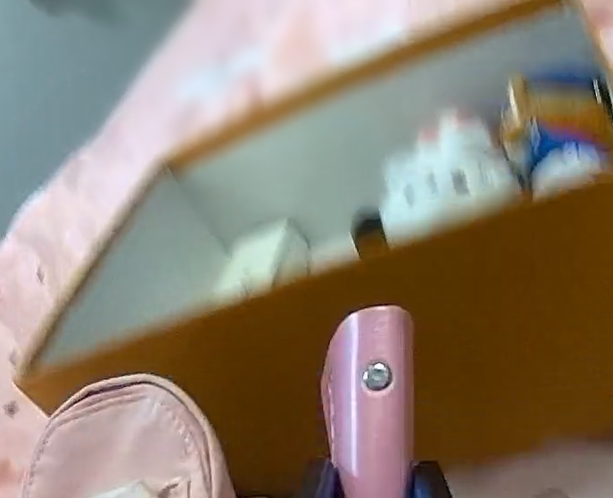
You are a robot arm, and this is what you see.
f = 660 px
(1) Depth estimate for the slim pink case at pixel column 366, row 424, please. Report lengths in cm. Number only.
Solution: 12.7
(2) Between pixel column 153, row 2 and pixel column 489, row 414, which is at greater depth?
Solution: pixel column 153, row 2
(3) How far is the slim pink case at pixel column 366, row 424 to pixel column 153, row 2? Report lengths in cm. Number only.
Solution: 219.6
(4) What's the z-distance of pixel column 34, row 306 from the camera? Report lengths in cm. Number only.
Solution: 67.6
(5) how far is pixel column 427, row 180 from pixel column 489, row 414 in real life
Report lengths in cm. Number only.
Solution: 14.1
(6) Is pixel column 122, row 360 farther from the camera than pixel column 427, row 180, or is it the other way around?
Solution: pixel column 427, row 180
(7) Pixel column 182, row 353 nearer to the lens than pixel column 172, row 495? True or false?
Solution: false
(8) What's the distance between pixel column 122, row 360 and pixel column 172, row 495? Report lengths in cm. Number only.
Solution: 9.0
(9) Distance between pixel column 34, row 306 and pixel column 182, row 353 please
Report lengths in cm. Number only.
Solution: 46.3
